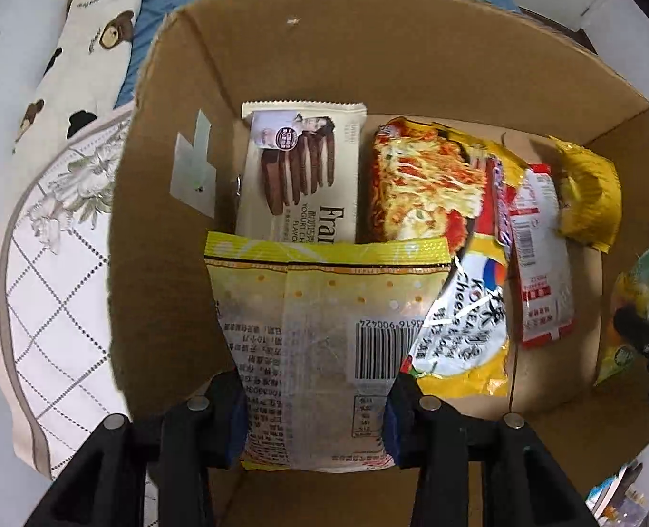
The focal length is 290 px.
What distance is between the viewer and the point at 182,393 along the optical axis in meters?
0.103

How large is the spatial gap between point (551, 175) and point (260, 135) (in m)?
0.224

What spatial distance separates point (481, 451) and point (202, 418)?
0.078 m

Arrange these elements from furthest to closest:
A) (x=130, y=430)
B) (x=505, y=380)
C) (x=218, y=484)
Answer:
(x=505, y=380) → (x=218, y=484) → (x=130, y=430)

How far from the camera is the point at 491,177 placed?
148 mm

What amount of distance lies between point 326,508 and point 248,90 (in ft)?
0.793

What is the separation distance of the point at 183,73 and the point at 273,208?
83 millimetres

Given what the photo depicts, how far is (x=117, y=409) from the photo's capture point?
6.39 inches

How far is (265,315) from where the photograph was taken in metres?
0.086

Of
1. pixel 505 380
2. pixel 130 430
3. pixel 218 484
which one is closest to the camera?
pixel 130 430

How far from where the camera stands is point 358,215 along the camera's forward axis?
0.502 feet

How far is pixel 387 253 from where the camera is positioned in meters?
0.086

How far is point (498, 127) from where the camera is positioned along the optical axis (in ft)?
0.601

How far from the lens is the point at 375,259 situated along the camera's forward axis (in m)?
0.086

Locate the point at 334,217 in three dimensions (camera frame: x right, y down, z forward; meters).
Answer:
(0.005, -0.023, 0.147)

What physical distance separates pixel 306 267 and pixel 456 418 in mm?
62

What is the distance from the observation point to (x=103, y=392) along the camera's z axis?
161 millimetres

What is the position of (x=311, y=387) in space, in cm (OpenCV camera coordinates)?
(-0.4, 3.9, 8.5)

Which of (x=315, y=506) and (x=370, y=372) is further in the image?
(x=315, y=506)

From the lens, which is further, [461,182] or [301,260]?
[461,182]

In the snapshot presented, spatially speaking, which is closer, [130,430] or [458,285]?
[130,430]

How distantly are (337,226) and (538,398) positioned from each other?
0.715 feet

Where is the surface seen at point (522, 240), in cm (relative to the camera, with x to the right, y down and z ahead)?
(14.2, -1.8, 17.4)
